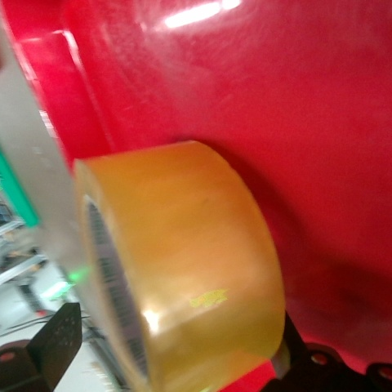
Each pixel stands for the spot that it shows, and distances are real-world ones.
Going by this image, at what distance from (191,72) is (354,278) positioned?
9.8 cm

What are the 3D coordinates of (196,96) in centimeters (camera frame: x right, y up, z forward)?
(0.0, 4.1, 13.0)

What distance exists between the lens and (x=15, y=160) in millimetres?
725

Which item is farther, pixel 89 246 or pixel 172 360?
pixel 89 246

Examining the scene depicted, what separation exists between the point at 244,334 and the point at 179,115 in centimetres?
9.6

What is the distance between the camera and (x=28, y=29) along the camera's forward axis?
0.606 feet

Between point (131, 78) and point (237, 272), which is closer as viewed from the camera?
point (237, 272)

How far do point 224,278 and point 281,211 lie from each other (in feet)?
0.131

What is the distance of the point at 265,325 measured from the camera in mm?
107

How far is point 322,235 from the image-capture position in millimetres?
113

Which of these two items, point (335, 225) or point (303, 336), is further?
point (303, 336)

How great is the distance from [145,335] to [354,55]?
0.095 meters

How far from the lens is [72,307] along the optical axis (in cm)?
14.1

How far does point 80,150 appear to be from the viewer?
0.219m

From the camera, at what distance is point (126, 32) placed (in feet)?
0.479

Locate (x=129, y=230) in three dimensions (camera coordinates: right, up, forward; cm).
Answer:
(-2.0, -1.0, 9.7)

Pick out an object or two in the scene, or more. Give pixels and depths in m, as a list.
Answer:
- tray floor [327,122]: 0.091 m
- tape [189,278]: 0.096 m

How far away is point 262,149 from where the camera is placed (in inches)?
4.57
